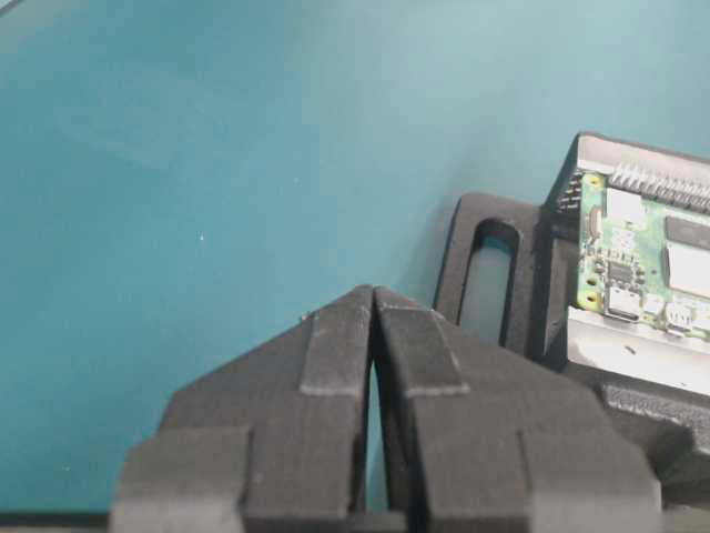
- the fixed PCB distance from viewpoint: 7.9 in
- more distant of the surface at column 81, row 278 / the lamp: not in view
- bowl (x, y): not visible
